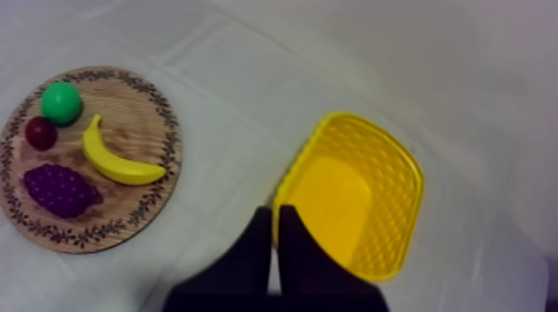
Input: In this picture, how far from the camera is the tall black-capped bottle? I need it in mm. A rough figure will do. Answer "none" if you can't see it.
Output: none
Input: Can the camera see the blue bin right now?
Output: nope
Input: From this vantage point, how far off is the purple grapes? I need it in mm. A rough figure will do. Answer "none" if you can't see it.
Output: 319 millimeters
Input: How far does the camera sit from point column 230, row 97? I need it in mm. A rough figure will do.
Output: 517 millimeters
